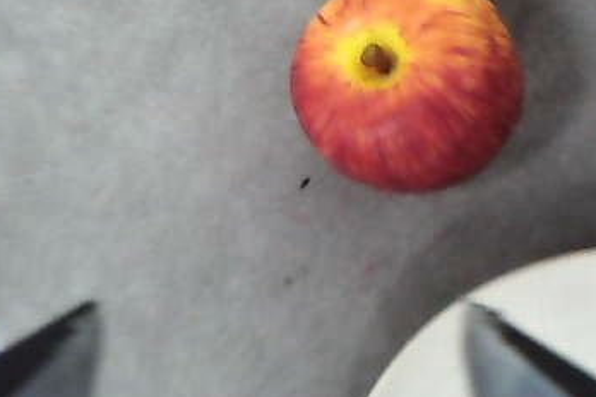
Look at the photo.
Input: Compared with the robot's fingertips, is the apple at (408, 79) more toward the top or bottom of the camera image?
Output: Top
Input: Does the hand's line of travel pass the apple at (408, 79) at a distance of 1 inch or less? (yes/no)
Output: No
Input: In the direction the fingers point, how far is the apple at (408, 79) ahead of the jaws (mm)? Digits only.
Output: 101
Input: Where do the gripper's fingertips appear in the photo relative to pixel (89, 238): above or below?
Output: Below
